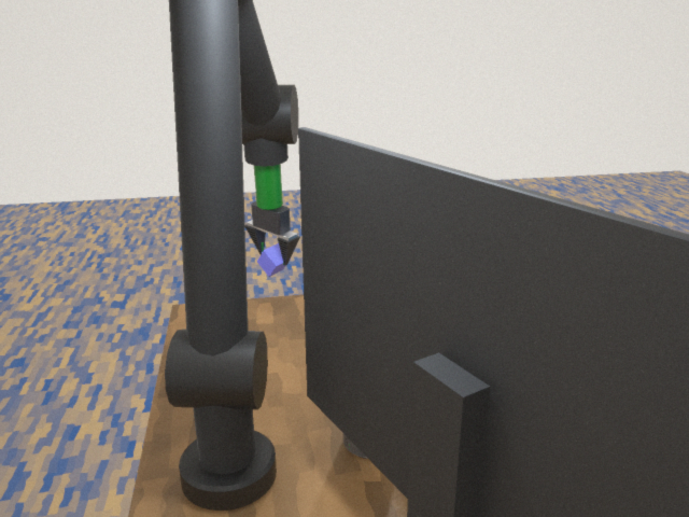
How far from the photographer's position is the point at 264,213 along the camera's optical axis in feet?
3.166

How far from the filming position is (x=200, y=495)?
67.9 centimetres

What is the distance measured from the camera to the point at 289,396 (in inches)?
35.24

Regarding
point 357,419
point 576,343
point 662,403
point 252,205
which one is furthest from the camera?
point 252,205

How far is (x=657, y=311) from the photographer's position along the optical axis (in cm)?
30.3

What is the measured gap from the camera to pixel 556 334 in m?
0.363

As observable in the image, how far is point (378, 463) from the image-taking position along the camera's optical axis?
1.936 feet

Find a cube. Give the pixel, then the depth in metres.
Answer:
(271, 261), 0.993 metres

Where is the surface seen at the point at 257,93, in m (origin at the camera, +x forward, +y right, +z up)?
(0.788, -0.114, 0.218)

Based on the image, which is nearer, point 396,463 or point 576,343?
point 576,343

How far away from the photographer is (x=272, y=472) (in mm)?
715

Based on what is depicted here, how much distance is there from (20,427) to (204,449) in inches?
79.15

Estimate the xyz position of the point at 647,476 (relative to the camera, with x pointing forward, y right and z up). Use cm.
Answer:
(32.7, 16.6, -11.9)

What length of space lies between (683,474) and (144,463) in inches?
25.21

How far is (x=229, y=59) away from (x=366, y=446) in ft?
1.342

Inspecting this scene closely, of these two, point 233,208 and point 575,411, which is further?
point 233,208

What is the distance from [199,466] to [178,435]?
12.2 cm

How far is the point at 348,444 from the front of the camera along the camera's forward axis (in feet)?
2.525
